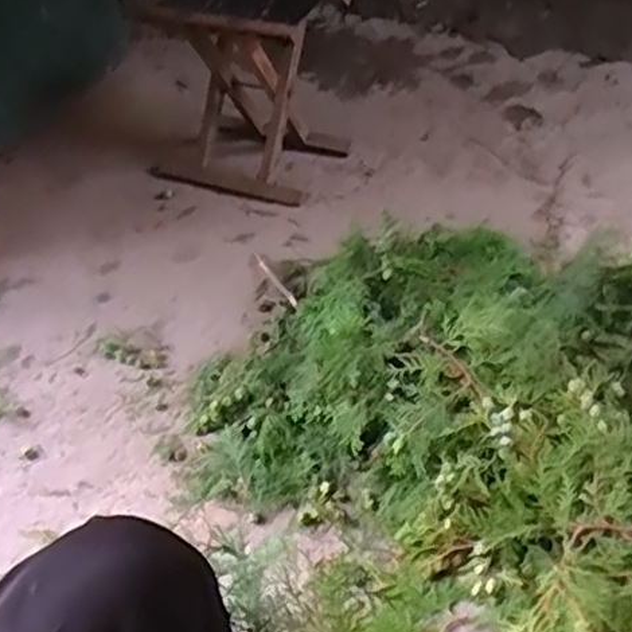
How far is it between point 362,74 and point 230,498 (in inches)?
43.89

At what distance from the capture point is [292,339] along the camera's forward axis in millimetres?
1073

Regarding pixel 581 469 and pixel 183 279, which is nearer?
pixel 581 469

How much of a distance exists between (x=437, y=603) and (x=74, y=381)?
2.014ft

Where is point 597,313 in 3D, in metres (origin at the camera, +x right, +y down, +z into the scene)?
(0.335, -0.002, 0.913)

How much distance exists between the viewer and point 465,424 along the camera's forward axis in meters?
0.805

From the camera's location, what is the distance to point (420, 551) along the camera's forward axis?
33.65 inches

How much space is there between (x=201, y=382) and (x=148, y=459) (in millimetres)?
131

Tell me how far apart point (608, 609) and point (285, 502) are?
0.375 m

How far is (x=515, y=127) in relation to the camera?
1.542 meters

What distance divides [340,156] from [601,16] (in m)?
0.778

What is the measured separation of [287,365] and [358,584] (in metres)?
0.654

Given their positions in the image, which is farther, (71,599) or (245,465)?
(245,465)

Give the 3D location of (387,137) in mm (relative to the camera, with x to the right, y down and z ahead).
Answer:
(143, -355, 1535)

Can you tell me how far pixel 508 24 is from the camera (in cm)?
183.6

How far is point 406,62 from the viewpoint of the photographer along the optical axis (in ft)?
5.821

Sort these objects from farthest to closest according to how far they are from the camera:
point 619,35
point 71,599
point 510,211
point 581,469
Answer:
point 619,35
point 510,211
point 581,469
point 71,599

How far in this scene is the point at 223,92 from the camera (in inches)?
56.05

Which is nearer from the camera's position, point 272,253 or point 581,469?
point 581,469

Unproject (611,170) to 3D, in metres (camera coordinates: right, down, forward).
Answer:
(0.529, -0.262, 1.376)

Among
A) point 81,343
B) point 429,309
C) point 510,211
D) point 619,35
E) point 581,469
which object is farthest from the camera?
point 619,35

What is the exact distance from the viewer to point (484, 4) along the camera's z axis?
188.7 cm

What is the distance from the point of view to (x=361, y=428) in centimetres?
89.6
